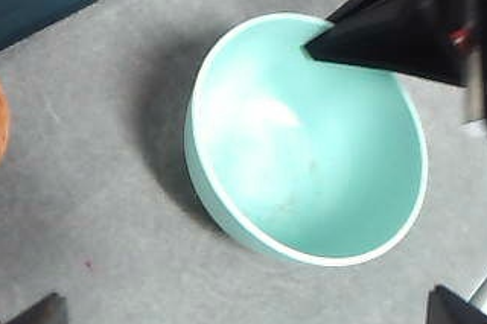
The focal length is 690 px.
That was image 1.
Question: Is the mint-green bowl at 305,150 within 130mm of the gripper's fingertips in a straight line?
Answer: nope

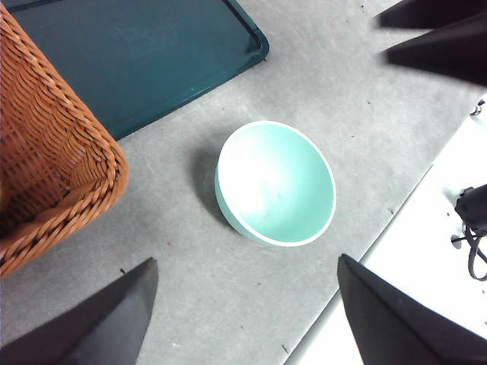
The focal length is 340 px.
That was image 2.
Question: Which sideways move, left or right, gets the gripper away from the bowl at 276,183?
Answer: left

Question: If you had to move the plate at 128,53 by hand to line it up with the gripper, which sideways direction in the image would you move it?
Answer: right

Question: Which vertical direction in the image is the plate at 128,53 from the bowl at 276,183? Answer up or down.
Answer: up

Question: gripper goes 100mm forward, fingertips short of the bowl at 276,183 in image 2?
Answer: yep

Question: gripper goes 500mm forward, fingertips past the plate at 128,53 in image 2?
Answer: yep

